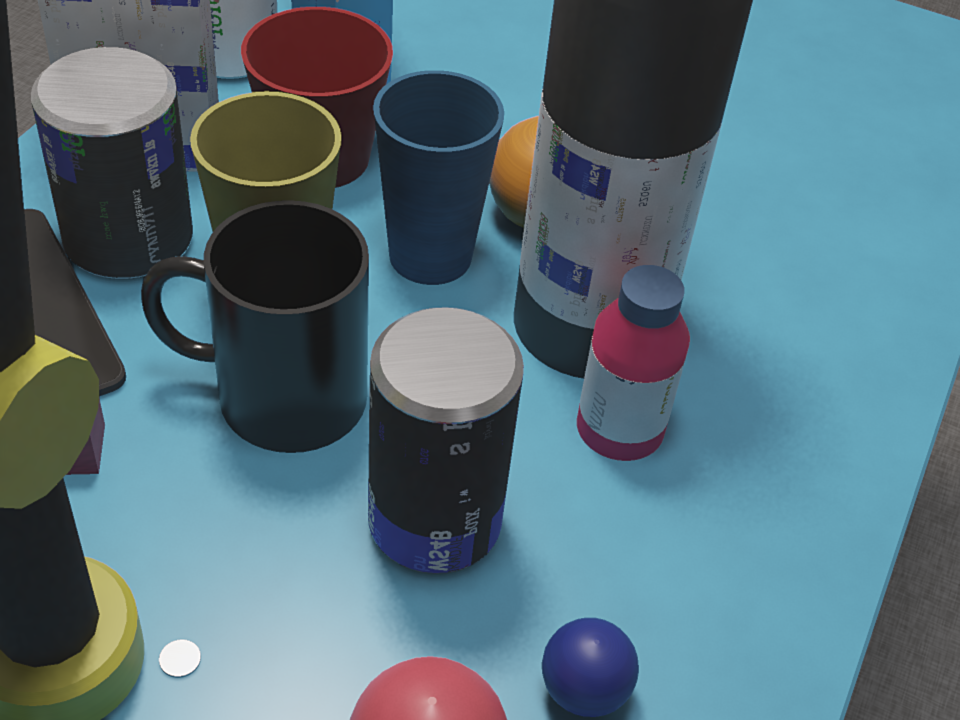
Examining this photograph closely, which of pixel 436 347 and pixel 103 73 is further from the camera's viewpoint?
pixel 103 73

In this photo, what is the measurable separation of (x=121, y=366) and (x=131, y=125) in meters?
0.12

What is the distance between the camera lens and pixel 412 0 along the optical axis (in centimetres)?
96.4

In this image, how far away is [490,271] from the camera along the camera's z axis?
783 mm

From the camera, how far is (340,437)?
691mm

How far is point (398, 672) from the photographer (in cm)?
53.9

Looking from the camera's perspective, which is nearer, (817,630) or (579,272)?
(817,630)

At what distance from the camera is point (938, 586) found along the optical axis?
1.49 meters

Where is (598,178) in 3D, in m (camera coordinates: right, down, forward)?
(0.056, -0.085, 0.630)

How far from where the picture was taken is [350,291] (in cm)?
62.0

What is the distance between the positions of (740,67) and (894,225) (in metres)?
0.18

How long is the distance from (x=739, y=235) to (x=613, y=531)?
242 mm

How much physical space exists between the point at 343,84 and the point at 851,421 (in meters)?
0.37

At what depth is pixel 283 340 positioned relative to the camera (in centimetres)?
62.1

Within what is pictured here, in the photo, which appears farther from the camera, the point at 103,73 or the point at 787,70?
the point at 787,70

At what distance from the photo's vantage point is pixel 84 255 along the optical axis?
0.74 m

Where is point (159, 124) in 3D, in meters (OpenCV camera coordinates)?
(-0.166, -0.122, 0.693)

